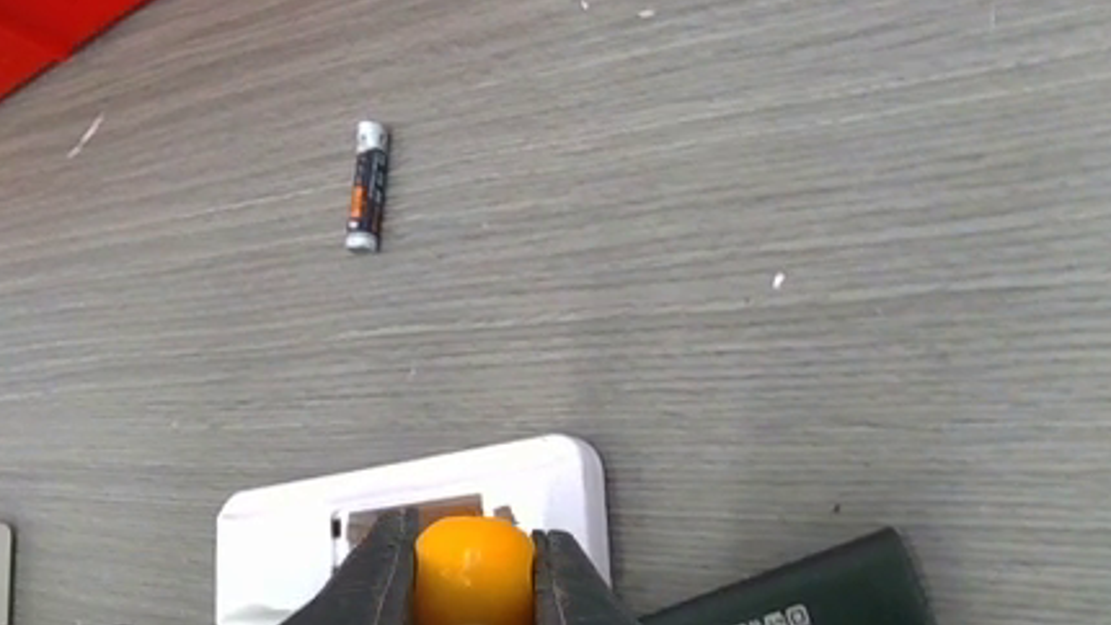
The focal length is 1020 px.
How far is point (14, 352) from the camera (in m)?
0.426
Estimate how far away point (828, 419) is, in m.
0.239
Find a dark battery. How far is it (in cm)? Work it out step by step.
Pixel: (373, 138)
Edge pixels: (362, 252), (375, 121)
Size in pixels = √((375 − 362)² + (252 − 121)²) = 132 px
Real size ≈ 4.3 cm
Distance = focal length × real size ÷ size in pixels = 1020 × 4.3 ÷ 132 = 33.2 cm
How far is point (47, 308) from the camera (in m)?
0.417
